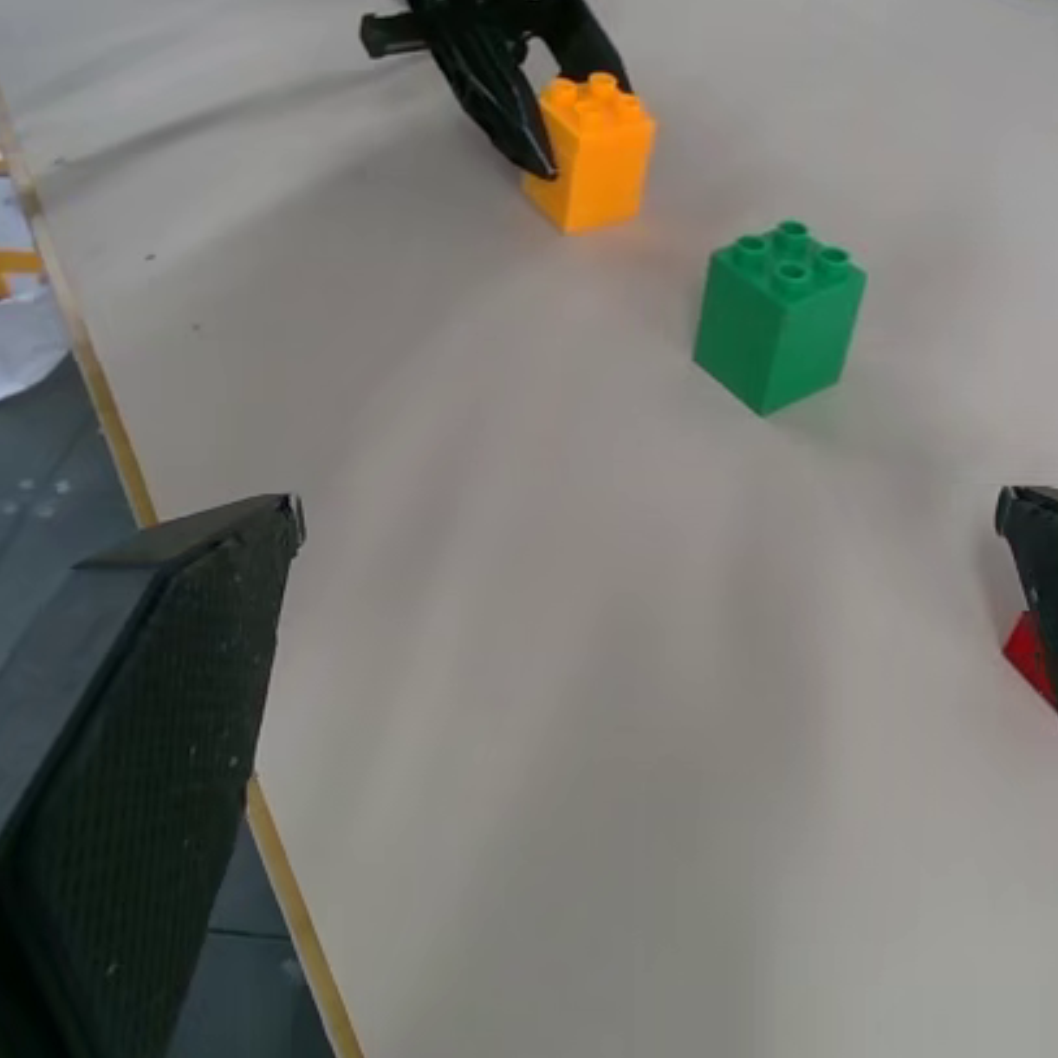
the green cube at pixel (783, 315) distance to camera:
27cm
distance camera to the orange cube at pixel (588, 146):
34cm
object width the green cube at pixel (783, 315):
4cm
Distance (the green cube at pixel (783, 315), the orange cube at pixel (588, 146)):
11cm
